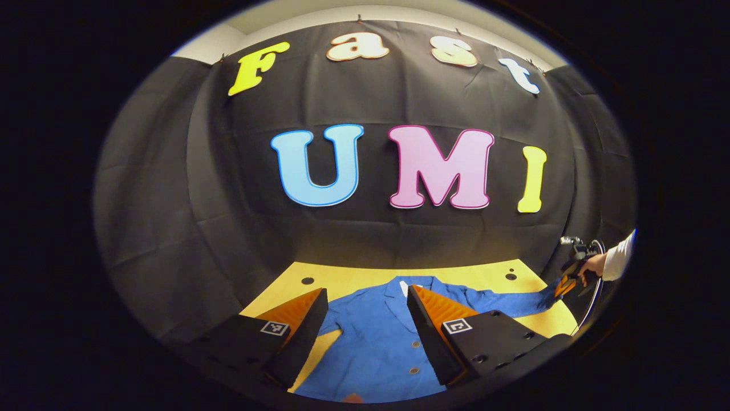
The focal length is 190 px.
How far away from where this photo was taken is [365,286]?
645mm

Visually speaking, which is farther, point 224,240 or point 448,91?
point 224,240

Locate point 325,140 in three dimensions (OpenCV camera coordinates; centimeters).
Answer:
(-13.7, -27.2, 58.3)

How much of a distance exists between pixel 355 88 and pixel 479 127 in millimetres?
461

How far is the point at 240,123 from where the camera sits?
58.7 cm

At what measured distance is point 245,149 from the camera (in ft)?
2.04

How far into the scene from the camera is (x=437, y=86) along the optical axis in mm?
455

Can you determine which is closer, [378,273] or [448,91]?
[448,91]

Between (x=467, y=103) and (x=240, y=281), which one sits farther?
(x=240, y=281)

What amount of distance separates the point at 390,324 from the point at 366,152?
60.2cm

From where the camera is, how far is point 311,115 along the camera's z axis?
0.56 metres

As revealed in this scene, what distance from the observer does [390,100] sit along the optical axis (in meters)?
0.51

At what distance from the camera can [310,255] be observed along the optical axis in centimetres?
74.8

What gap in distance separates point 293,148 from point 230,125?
412mm

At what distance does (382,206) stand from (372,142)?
0.25 metres

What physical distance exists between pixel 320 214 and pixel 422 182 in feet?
1.29

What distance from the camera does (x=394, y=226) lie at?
65.4cm

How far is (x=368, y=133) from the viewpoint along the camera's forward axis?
0.56 m

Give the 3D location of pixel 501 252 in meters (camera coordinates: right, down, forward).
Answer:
(0.607, 0.214, 0.632)

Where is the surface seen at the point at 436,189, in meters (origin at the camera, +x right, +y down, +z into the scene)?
(0.240, -0.077, 0.584)

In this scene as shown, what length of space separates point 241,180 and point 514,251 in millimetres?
1300
